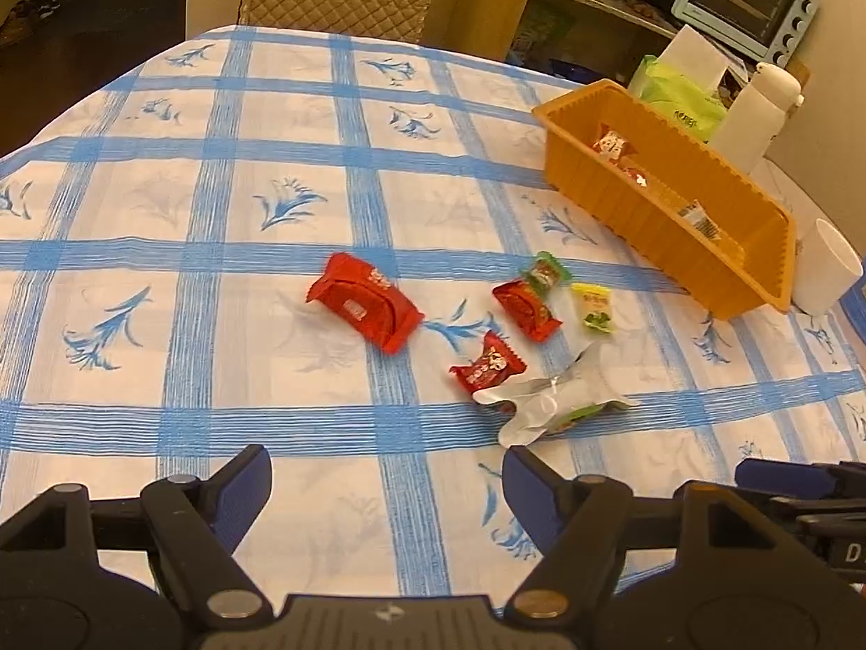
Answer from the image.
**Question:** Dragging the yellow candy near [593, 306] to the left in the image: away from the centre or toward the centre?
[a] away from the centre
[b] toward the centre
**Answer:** [b]

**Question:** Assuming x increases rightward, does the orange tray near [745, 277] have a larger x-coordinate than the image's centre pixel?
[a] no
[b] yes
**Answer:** [b]

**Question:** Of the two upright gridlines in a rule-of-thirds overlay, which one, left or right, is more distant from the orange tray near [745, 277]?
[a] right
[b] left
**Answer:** [b]

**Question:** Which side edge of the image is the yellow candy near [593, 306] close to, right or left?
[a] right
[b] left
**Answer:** [a]

